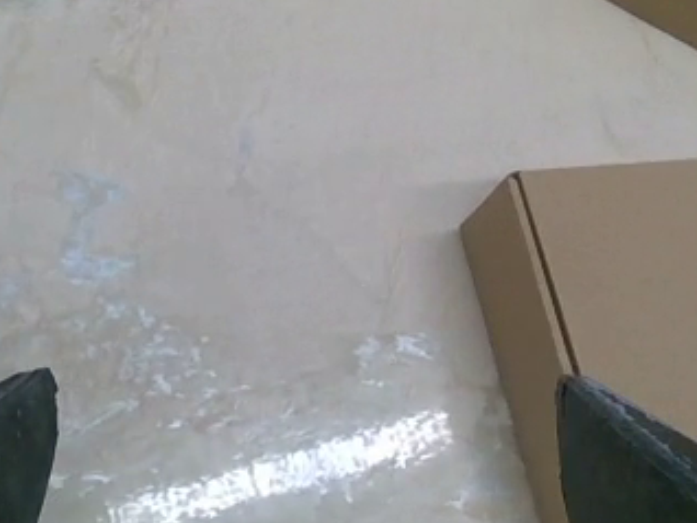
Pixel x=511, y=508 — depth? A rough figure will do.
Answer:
about 403 mm
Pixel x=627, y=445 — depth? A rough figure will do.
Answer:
about 111 mm
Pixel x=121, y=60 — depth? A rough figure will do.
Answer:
about 434 mm
